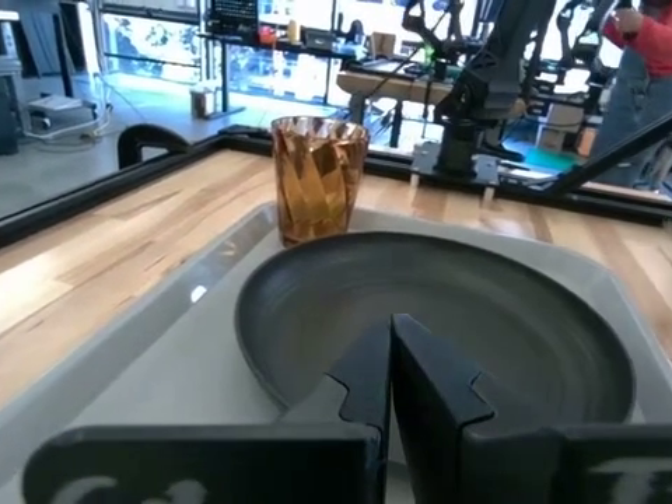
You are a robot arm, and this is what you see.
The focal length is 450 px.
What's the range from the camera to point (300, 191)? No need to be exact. I'd estimate 43 centimeters.
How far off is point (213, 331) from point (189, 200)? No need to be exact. My estimate is 27 centimeters.
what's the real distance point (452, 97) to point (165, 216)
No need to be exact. About 41 centimeters.
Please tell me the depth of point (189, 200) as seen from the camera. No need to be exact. Estimated at 55 centimeters.
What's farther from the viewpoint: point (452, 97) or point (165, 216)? The more distant is point (452, 97).
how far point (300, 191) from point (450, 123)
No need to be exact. approx 31 centimeters
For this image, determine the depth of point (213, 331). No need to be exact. The depth is 33 centimeters.
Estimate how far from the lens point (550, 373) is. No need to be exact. I'd estimate 30 centimeters.
